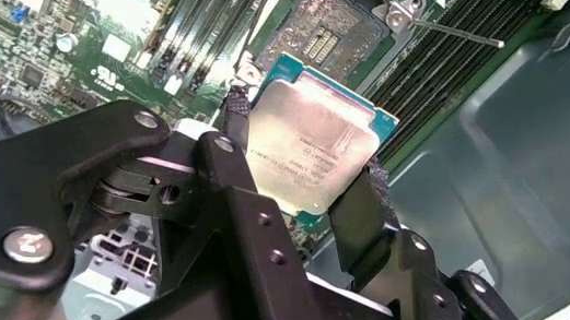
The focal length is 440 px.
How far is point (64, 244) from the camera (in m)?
0.07
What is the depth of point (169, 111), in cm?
27.1
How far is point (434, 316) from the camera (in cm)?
8.7
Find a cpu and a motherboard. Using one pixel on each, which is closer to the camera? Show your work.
Cpu: at (325, 130), depth ≈ 13.9 cm
Motherboard: at (80, 55), depth ≈ 25.2 cm
Depths: 13.9 < 25.2
Closer: cpu
